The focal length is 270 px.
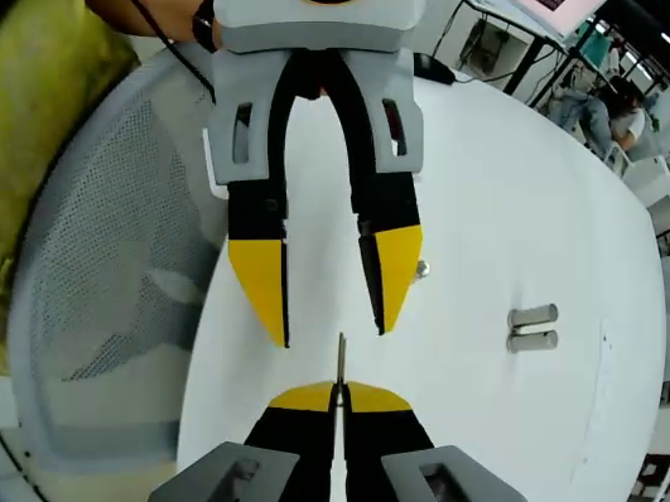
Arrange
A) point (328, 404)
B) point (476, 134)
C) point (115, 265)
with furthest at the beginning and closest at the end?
point (476, 134), point (115, 265), point (328, 404)

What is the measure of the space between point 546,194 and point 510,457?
1.267 feet

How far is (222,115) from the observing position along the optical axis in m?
0.089

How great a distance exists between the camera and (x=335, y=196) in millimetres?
282

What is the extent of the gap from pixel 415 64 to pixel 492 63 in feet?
6.704

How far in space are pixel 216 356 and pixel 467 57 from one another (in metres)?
2.576

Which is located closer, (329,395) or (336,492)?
(329,395)

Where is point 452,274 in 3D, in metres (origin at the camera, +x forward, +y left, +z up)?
(0.264, -0.124, -0.023)

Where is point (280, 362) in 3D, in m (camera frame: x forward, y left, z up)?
(0.220, 0.048, -0.099)

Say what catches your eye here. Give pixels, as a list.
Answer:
- cotter pin [341,357]

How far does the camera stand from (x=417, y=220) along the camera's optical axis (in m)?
0.102

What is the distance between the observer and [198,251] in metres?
0.278

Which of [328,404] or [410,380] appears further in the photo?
[410,380]

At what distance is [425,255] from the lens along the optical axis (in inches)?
10.57

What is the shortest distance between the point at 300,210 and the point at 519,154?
370 mm

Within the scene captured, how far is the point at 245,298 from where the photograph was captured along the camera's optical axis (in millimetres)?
237

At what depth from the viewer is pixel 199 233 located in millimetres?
277

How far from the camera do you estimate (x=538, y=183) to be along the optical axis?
1.093 feet
